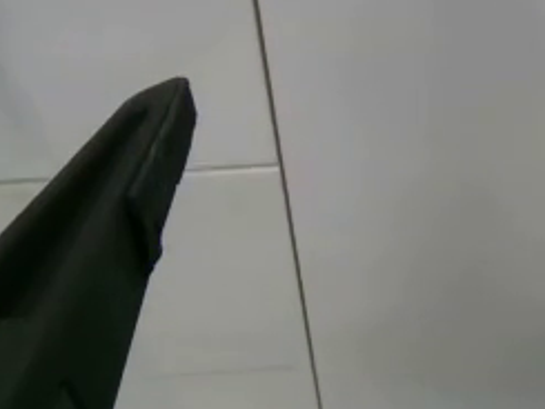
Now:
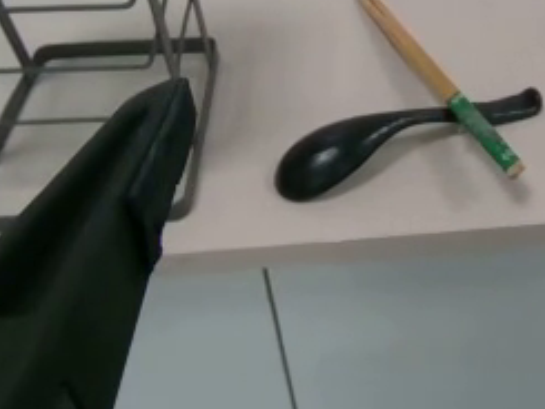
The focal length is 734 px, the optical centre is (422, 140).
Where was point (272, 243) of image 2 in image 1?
out of view
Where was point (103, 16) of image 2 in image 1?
out of view
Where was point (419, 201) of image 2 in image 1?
out of view
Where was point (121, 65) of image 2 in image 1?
out of view
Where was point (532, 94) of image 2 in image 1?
out of view
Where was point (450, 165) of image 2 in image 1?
out of view
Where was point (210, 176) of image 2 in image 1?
out of view
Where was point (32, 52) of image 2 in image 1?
out of view
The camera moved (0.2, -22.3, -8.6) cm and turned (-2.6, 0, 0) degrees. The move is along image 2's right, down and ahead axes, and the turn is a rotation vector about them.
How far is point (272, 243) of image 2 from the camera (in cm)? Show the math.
In image 1: out of view, so can't triangulate
Depth ≈ 36.4 cm
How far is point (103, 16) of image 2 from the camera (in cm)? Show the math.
In image 1: out of view, so can't triangulate
Depth ≈ 51.0 cm
